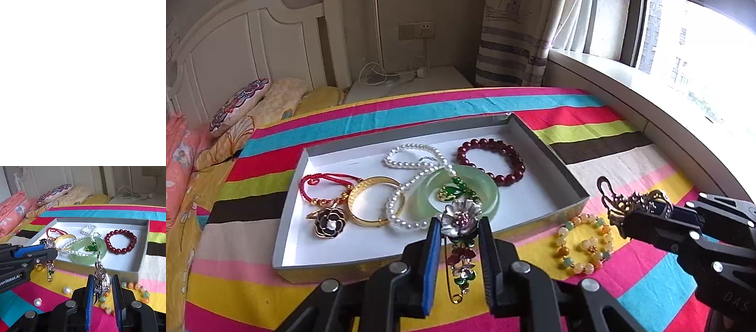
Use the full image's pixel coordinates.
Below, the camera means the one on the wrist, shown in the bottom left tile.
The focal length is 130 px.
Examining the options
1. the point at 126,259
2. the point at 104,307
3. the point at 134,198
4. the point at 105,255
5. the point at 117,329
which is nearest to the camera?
the point at 117,329

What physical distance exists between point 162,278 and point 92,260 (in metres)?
0.13

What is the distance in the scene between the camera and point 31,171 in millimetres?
1444

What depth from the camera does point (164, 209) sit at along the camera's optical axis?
37.0 centimetres

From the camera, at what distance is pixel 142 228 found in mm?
292

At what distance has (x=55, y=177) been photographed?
132.8 cm

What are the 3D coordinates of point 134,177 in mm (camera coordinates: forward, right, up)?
(948, 431, 627)

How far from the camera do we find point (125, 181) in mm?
1019

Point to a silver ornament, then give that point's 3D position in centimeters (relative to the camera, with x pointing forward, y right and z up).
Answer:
(101, 281), at (11.7, 1.7, -3.0)

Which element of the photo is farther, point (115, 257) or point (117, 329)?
point (115, 257)

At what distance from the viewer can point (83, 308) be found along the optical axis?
7.2 cm

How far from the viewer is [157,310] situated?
0.480ft

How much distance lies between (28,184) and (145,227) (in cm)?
184.8

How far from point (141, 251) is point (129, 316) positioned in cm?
19.9

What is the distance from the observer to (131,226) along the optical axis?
309mm

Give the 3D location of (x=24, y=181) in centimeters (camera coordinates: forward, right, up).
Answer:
(162.2, -89.0, 97.1)

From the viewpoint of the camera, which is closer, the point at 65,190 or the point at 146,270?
the point at 146,270

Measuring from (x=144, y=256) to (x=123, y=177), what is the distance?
1.06 meters
